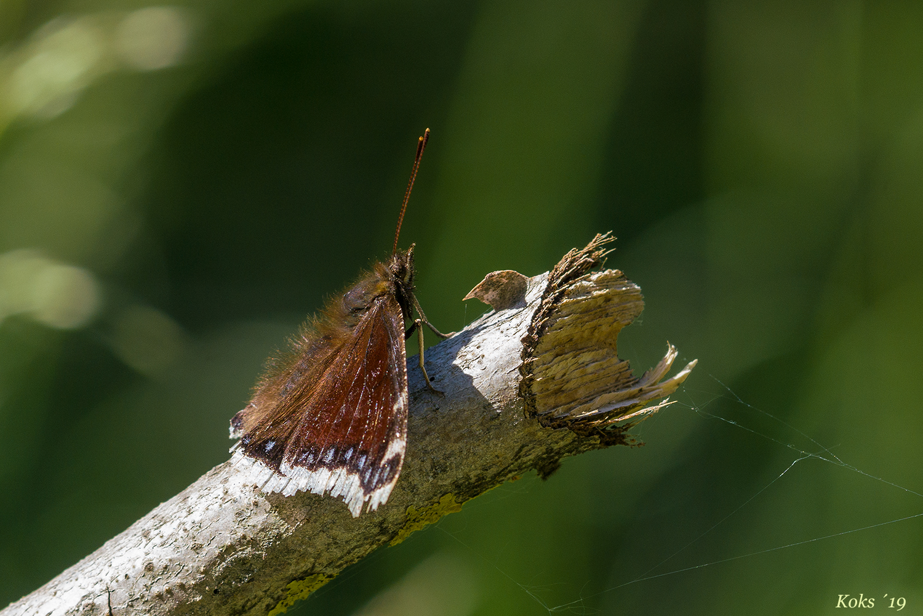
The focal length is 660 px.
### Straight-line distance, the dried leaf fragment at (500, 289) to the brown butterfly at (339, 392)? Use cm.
approx. 2.7 centimeters

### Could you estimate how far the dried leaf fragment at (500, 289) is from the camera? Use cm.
approx. 9.2 centimeters

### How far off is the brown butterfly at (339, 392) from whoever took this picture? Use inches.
approx. 3.7 inches

